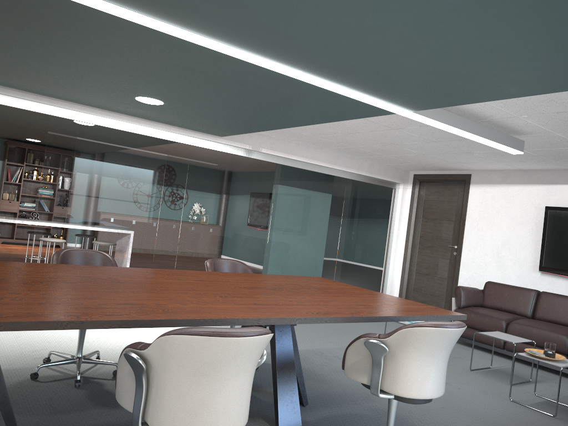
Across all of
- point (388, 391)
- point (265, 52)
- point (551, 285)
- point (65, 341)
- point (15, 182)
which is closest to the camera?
point (388, 391)

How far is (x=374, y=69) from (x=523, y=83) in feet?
2.65

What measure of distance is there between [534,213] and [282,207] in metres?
3.25

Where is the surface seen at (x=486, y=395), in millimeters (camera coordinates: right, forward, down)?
(1546, 3750, 1393)

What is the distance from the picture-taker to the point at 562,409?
3.66 meters

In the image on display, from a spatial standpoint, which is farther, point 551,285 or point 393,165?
point 393,165

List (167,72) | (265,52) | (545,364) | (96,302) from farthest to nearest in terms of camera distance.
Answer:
(545,364)
(167,72)
(265,52)
(96,302)

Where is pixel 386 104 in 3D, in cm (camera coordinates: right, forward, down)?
(72, 343, -76)

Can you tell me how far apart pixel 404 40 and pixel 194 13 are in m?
0.99

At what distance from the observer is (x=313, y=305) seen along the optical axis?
2.54 meters

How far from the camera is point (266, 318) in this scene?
208 cm

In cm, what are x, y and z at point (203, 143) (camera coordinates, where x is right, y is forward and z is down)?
(-96, 590, -83)

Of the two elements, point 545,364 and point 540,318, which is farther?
point 540,318

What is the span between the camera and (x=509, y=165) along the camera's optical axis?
20.5 feet

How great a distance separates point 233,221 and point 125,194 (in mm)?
1406

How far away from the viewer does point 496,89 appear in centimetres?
284

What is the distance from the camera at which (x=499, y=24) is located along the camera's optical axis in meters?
2.02

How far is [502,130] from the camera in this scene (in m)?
4.45

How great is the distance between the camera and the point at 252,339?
5.15ft

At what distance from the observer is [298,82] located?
3.21 metres

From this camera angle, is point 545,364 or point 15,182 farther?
point 15,182

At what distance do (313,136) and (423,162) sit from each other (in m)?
1.89

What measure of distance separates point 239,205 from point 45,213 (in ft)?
7.43
